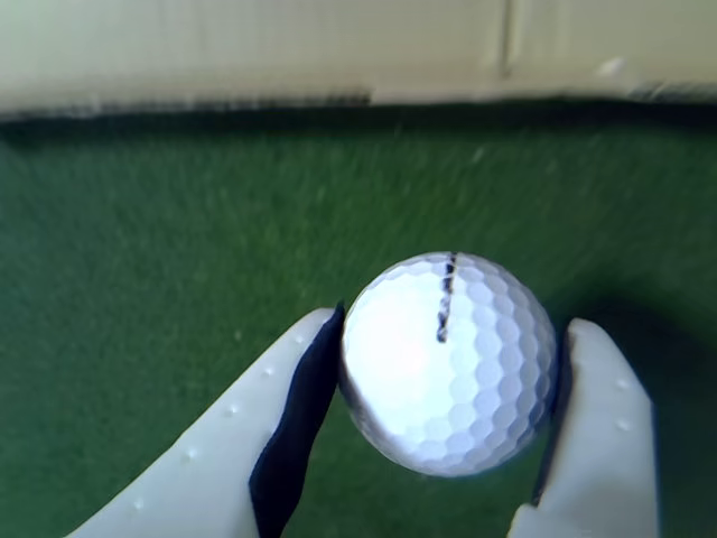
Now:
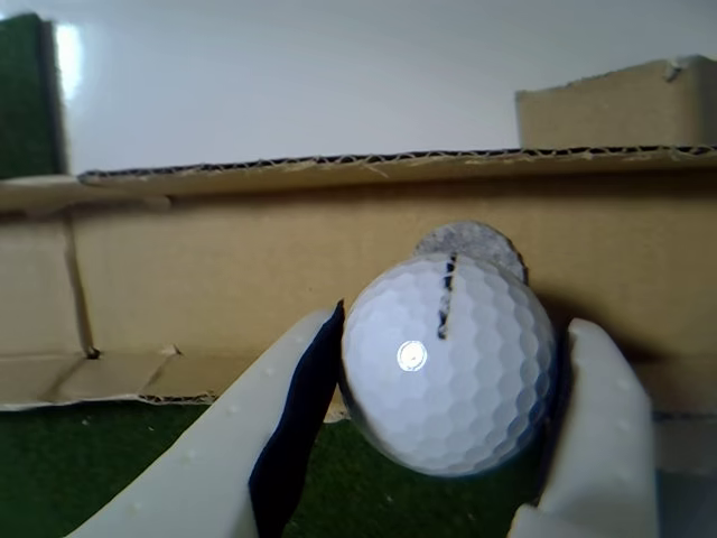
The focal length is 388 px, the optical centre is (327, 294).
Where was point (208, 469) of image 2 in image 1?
on the gripper
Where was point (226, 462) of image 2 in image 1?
on the gripper
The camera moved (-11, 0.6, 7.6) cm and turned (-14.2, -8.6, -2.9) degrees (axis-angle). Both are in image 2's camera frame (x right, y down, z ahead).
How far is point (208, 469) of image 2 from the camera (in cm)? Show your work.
In image 1: it moves with the camera, so can't triangulate
Depth ≈ 6.5 cm
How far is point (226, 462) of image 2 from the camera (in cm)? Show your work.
In image 1: it moves with the camera, so can't triangulate
Depth ≈ 6.6 cm
